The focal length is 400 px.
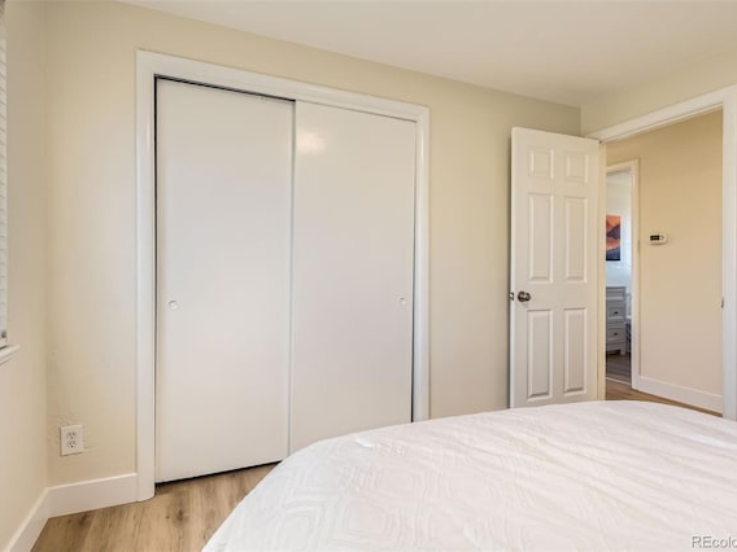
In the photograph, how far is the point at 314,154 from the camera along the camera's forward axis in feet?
7.18

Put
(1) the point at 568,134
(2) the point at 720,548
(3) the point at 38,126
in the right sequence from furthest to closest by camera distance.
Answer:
(1) the point at 568,134 > (3) the point at 38,126 > (2) the point at 720,548

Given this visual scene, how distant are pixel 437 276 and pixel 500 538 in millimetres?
1892

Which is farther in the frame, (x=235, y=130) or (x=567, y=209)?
(x=567, y=209)

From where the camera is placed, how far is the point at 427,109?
243 cm

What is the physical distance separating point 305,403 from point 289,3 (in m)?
1.97

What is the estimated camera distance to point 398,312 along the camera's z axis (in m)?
2.41

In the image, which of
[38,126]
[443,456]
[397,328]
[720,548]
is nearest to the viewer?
[720,548]

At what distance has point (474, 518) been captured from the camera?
0.72 m

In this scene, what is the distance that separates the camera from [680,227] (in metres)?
3.43

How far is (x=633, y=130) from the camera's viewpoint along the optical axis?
2.61 m

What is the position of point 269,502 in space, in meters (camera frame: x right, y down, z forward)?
(-0.19, 0.44, 0.78)

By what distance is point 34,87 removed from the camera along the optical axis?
1.56m

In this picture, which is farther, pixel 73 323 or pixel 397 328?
pixel 397 328

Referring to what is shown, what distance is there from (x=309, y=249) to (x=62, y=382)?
4.14 ft

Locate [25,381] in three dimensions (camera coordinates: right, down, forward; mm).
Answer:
(-1286, 396, 1477)

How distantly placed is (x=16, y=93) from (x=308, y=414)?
187 cm

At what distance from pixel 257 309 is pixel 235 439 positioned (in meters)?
0.69

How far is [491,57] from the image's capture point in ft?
7.39

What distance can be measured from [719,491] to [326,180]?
6.34ft

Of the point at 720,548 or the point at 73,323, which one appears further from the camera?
the point at 73,323

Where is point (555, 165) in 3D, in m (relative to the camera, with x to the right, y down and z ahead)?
(1.24, -0.73, 2.69)

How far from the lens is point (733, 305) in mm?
2121
